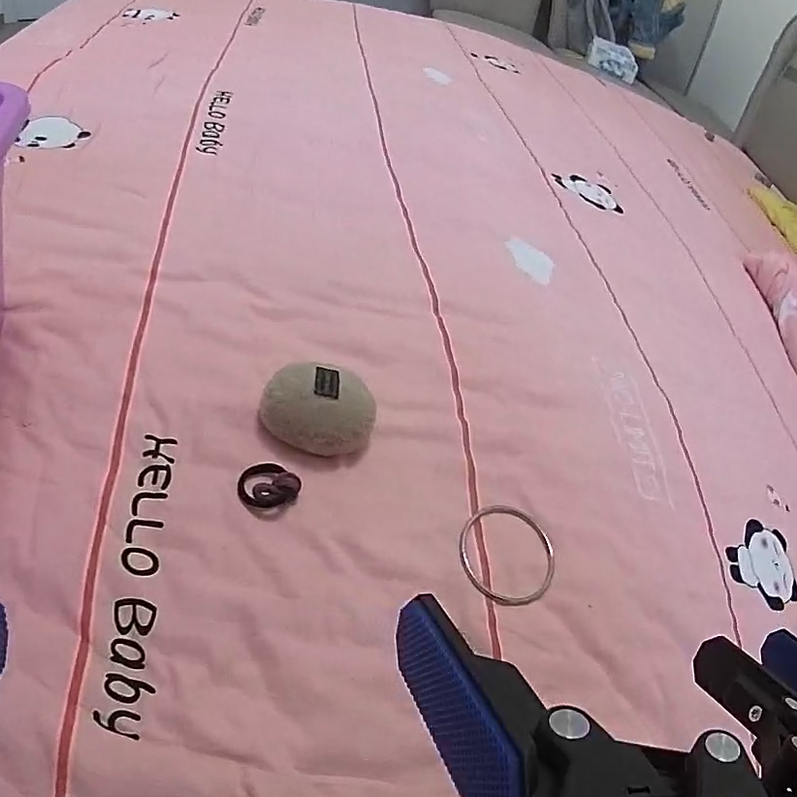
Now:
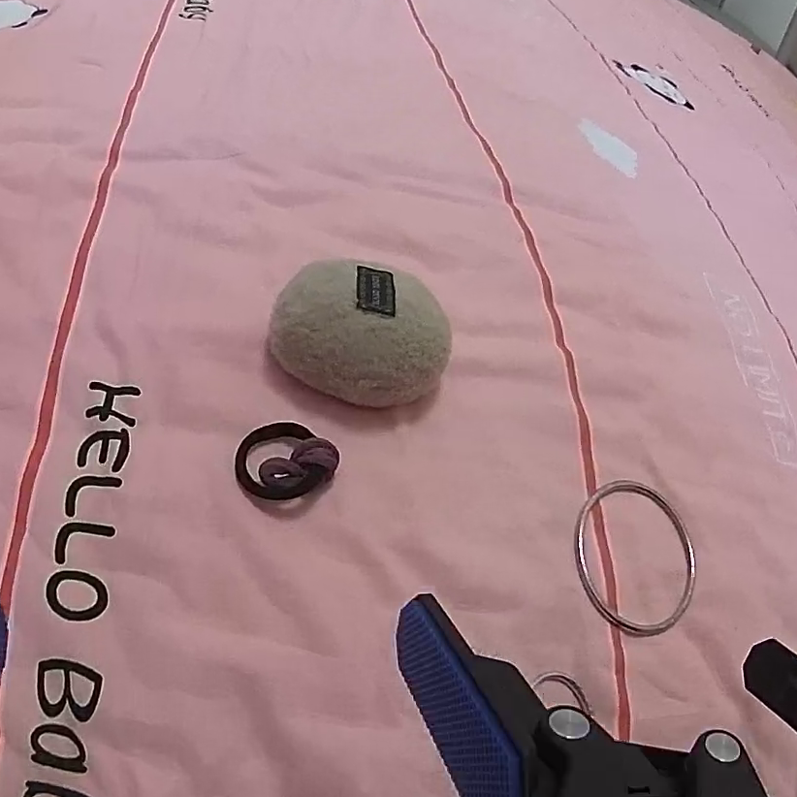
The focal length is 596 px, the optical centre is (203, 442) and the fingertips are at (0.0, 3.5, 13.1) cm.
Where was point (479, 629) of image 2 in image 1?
[392, 592]
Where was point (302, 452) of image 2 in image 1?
[279, 480]
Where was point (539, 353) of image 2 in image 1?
[444, 422]
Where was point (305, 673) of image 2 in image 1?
[281, 610]
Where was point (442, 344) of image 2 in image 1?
[369, 416]
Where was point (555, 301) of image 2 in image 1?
[460, 386]
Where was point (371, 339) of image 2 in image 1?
[322, 413]
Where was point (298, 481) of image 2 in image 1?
[275, 497]
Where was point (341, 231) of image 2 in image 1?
[311, 339]
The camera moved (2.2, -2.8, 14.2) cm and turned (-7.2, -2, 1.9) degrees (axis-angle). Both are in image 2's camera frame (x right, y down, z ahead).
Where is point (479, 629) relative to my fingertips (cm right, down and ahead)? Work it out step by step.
Same point in image 1: (392, 592)
Lens distortion: too large to triangulate
Depth by eye ≈ 20.0 cm
Right of the camera ≈ 10.4 cm
Down from the camera ≈ 7.1 cm
From the fingertips = (right, down, depth) − fingertips = (10.4, 7.1, 20.0) − (0.0, 3.5, 13.1) = (10.4, 3.6, 6.9) cm
Between the fingers? no
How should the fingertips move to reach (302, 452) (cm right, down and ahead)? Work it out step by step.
Same point in image 1: (279, 480)
Lens distortion: small
Corrected for the turn = (279, 480) rotated by (7.2, 2, -1.9) degrees = (300, 402)
Parallax in y = 402 − 452 = -50 px
Pixels from centre = 402 − 442 = -40 px
Depth = (focal length × move down − pixels from centre × move ahead) ÷ parallax = (596 × (-2.8) − (-40) × 14.2) ÷ (-50) = (-1668.8 − (-568)) ÷ (-50) = -1100.8 ÷ (-50) = 22.0 cm
Right of the camera = (x − centre x) × depth ÷ focal length = (302 − 203) × 22.0 ÷ 596 = 3.7 cm
Down from the camera = (y − centre y) × depth ÷ focal length = (452 − 442) × 22.0 ÷ 596 = 0.4 cm
From the fingertips = (right, down, depth) − fingertips = (3.7, 0.4, 22.0) − (0.0, 3.5, 13.1) = (3.7, -3.1, 8.9) cm
Between the fingers? no
